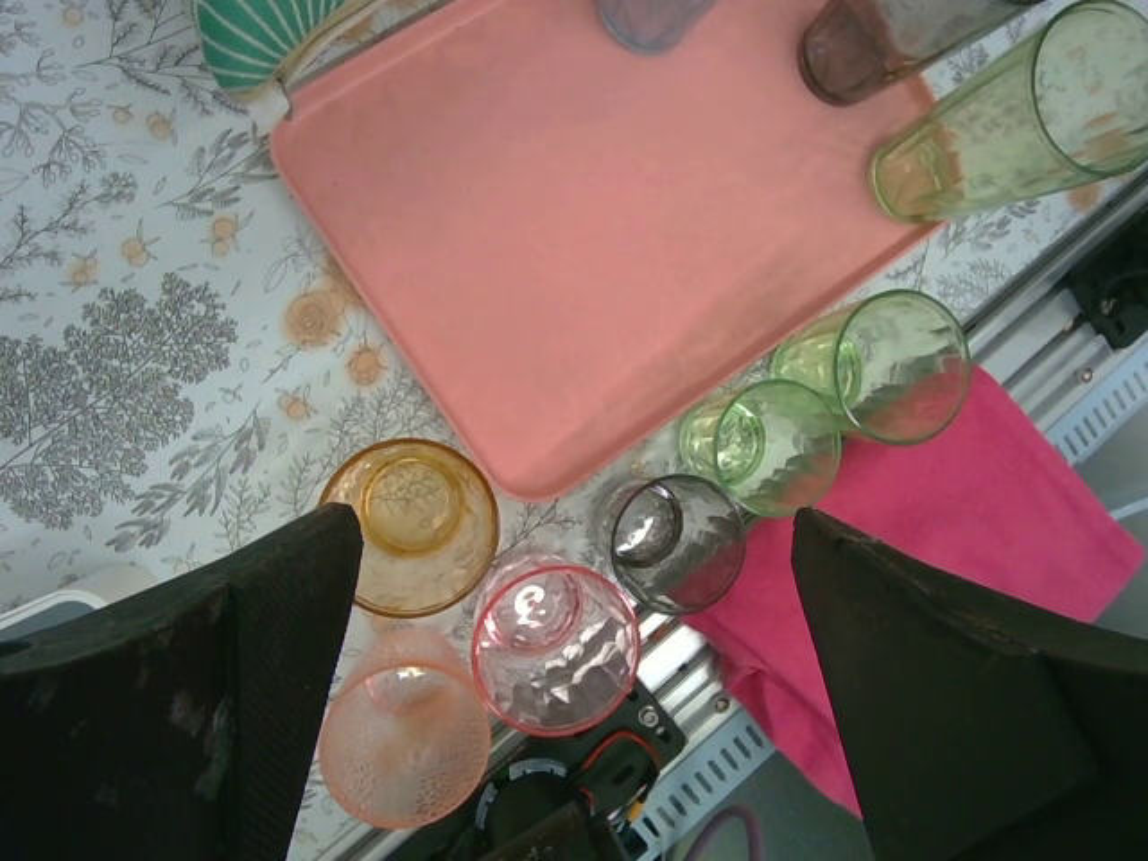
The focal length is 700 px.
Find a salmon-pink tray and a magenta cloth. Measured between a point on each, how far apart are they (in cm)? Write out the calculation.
Salmon-pink tray: at (580, 225), depth ~ 42.3 cm
Magenta cloth: at (982, 501), depth ~ 44.0 cm
Offset across the image ~ 30.5 cm
Depth offset = 44.0 - 42.3 = 1.7 cm
Straight-line distance = sqrt(offset across the image**2 + depth offset**2) = sqrt(30.5**2 + 1.7**2) = 30.5 cm
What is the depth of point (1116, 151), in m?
0.348
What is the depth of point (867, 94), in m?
0.428
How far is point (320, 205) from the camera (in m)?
0.392
